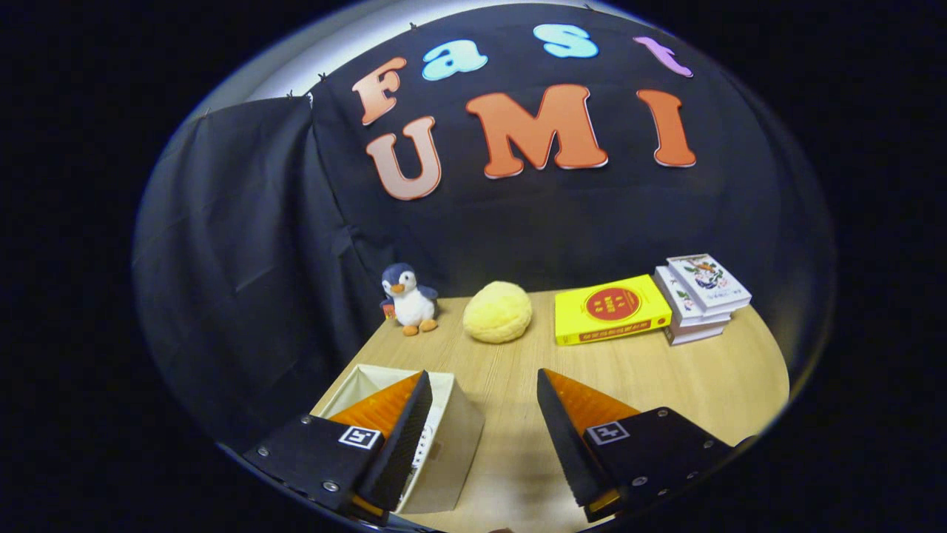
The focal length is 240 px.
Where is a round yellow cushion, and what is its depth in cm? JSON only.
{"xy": [498, 312], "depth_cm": 51.5}
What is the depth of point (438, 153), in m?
0.670
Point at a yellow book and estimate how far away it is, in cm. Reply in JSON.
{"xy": [612, 309], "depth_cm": 48.3}
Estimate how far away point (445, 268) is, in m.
0.895
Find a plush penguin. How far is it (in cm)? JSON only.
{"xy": [408, 298], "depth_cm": 64.5}
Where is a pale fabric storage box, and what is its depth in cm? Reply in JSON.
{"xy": [451, 437], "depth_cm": 22.9}
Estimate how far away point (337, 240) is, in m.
0.908
